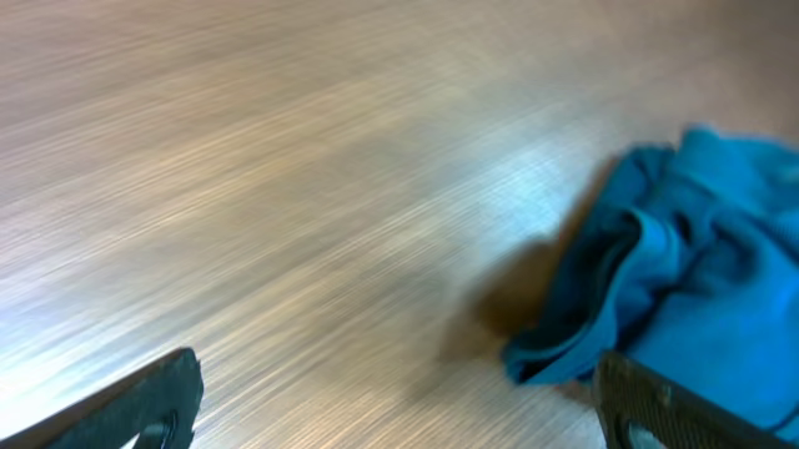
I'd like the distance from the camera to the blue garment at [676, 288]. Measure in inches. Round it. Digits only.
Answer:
8
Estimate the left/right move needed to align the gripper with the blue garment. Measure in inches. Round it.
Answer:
right 6
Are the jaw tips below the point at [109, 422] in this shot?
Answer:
no
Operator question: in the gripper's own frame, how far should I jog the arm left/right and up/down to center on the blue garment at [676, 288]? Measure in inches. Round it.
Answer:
right 6 and down 2
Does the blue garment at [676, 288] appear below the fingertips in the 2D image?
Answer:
no
